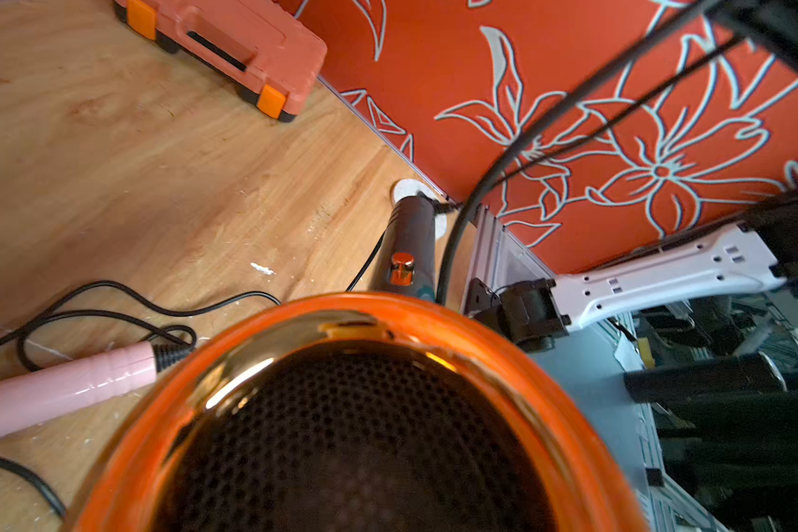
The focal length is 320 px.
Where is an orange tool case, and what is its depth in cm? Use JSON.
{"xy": [200, 11], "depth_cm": 44.5}
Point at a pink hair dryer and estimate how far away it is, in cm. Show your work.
Position in the image: (66, 392)
Edges: (44, 369), (57, 417)
Span in the image = √((57 - 44)² + (417 - 369)²) = 50 px
Actual span ≈ 3.3 cm
Depth = focal length · actual span / span in the image = 320 · 3.3 / 50 = 21.1 cm
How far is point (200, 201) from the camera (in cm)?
38.3
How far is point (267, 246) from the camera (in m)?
0.403
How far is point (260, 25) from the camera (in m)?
0.500
